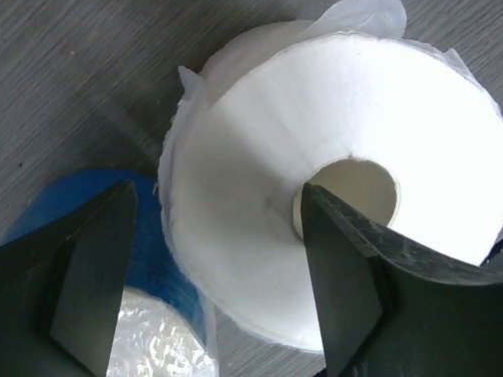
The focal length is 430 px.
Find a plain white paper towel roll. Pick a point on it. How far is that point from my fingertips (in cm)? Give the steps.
Where the fingertips would meet: pixel (215, 191), depth ≈ 14.9 cm
Plain white paper towel roll: pixel (331, 103), depth ≈ 12.9 cm
Forward = object depth − fingertip depth = 12.9 − 14.9 = -2.0 cm
Right of the fingertips ≈ 3.5 cm
Down from the fingertips ≈ -2.9 cm
Total distance = √(forward² + right² + down²) = √((-2.0)² + 3.5² + (-2.9)²) = 5.0 cm
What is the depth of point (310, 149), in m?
0.133
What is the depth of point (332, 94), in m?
0.128
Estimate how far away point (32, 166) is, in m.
0.232
